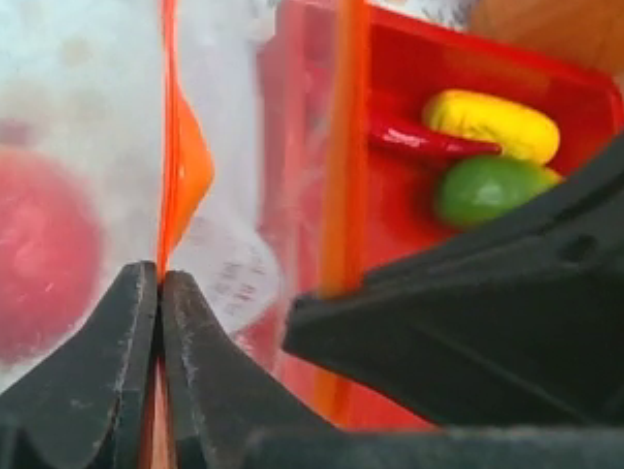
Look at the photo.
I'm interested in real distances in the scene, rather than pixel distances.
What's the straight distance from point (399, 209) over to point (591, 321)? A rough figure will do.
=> 391 millimeters.
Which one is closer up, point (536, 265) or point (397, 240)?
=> Point (536, 265).
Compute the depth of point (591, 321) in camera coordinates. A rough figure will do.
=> 198 millimeters.
